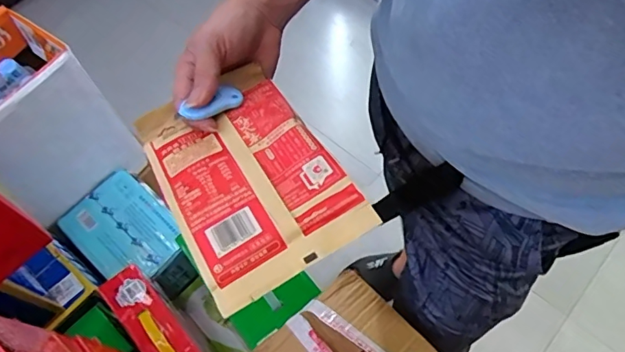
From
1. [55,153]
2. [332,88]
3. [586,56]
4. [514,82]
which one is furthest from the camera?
[332,88]

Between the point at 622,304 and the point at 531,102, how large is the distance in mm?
1393

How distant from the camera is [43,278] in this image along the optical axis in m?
0.871

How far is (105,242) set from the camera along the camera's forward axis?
0.998 m

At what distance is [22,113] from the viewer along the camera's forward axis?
819 millimetres

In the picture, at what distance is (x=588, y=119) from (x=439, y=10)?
0.394 ft

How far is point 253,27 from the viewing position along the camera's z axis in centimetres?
42.8

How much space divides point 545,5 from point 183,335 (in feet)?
2.343

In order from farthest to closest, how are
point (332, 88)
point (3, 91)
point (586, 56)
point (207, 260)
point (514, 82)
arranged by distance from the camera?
point (332, 88), point (3, 91), point (207, 260), point (514, 82), point (586, 56)

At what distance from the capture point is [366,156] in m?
1.938

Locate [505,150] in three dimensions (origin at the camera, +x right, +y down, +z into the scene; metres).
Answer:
(0.135, -0.018, 0.339)

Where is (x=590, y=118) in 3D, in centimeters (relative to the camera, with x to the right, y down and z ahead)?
(14.0, -2.9, 24.4)

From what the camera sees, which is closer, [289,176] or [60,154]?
[289,176]

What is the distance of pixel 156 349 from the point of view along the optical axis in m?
0.780

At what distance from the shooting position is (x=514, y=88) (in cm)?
28.0

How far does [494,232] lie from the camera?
19.46 inches

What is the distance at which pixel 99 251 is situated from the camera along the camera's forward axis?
3.232 feet

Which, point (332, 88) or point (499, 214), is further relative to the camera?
point (332, 88)

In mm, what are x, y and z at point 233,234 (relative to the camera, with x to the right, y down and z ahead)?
(-57, 42, 347)

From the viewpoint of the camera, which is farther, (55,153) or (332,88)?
(332,88)

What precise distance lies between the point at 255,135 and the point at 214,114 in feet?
0.140

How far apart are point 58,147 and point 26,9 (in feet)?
5.428

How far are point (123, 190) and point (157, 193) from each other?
7.4cm
